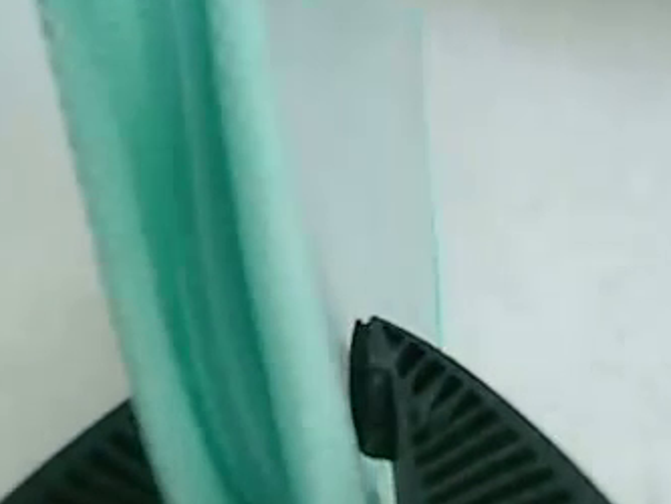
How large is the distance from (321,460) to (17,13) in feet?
1.293

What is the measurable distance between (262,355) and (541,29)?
0.330 metres

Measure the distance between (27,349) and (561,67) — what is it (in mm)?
238

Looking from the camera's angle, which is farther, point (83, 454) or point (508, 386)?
point (508, 386)

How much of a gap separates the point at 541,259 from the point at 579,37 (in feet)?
0.388

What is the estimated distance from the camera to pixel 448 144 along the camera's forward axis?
36.0 centimetres

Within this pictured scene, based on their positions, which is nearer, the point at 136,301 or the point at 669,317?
the point at 136,301

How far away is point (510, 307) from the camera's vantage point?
1.029ft

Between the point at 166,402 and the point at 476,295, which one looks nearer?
the point at 166,402

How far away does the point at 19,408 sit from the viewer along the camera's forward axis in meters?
0.311

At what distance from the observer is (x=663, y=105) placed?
359 millimetres

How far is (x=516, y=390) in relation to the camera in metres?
0.296

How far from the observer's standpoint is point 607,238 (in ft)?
1.067

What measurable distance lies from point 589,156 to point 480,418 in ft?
0.853

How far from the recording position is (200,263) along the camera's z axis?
9.5cm

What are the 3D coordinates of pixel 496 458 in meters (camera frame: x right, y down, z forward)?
(0.018, 0.023, 0.100)

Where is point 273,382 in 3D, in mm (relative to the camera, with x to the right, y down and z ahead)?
(-7, 14, 96)

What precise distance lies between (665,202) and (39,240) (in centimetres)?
23.6

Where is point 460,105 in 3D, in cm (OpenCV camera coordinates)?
(5.2, -6.0, 37.1)

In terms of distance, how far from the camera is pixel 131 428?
107 millimetres

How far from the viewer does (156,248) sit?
9.2 cm
